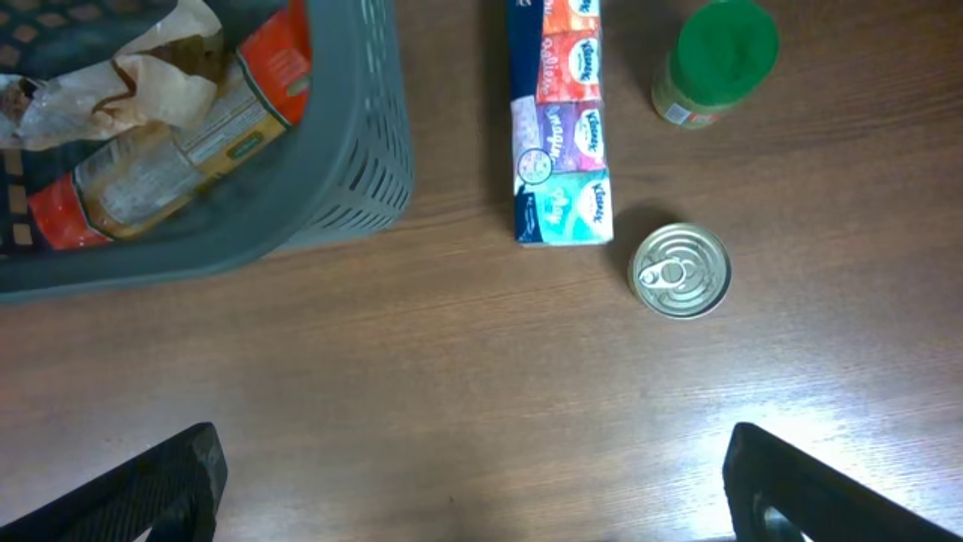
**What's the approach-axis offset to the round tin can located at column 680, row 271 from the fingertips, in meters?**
0.279 m along the approach axis.

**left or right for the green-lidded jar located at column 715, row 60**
Right.

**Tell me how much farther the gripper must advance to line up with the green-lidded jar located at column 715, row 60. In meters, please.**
0.294 m forward.

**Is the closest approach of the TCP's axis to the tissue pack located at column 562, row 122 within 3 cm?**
No

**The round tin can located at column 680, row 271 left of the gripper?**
No

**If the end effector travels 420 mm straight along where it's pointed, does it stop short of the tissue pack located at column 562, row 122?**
No

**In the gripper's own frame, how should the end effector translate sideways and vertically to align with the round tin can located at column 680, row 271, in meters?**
To line the gripper up with the round tin can located at column 680, row 271 in its own frame, it should move 0.159 m right and 0.090 m down.

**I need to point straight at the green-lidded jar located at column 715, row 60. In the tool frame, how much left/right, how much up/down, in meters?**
The gripper should go 0.162 m right and 0.063 m up.

